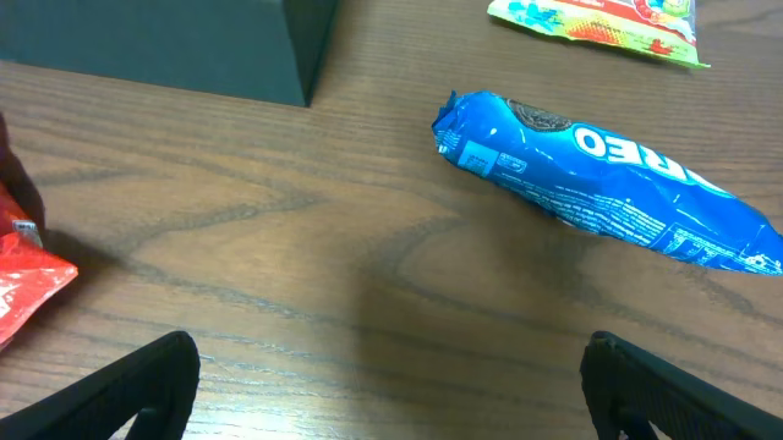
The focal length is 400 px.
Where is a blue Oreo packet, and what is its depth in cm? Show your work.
Location: (607, 185)
Edge pixels: (595, 232), (629, 139)
Span in pixels = sqrt((629 - 595)^2 + (232 - 139)^2) = 99 px
Actual span ≈ 5.0 cm
Distance from the camera = focal length * actual span / span in pixels = 400 * 5.0 / 99 = 20.2 cm
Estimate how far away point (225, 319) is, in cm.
19.6
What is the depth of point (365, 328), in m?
0.20
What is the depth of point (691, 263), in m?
0.22
